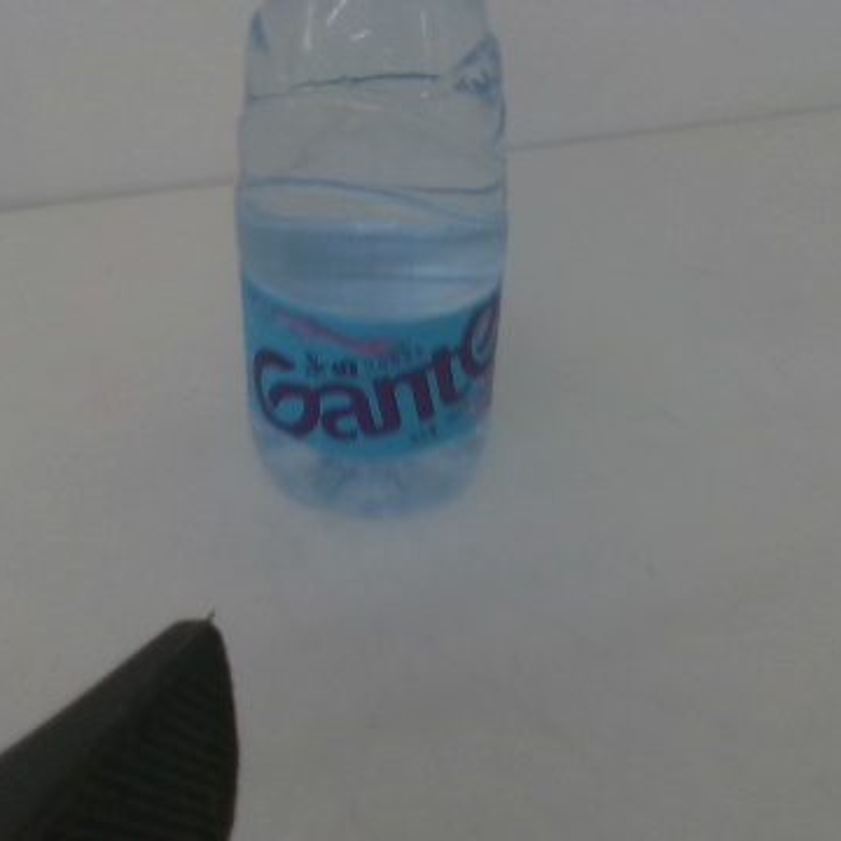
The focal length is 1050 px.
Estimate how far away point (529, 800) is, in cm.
21.3
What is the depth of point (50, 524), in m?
0.27
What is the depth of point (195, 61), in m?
0.41
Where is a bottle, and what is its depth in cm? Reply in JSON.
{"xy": [370, 328], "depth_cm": 23.9}
